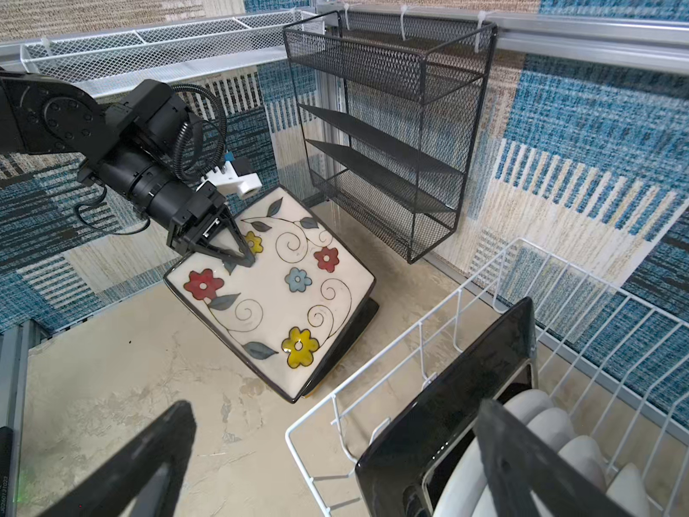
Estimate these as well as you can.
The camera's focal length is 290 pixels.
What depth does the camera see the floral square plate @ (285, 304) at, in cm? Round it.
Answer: 40 cm
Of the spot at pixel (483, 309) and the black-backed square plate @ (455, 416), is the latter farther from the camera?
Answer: no
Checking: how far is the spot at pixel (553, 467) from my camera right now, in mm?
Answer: 69 mm
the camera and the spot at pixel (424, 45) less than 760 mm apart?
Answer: yes
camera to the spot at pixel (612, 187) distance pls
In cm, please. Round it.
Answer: 37 cm
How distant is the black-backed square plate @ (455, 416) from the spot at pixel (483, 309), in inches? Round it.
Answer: 14 in
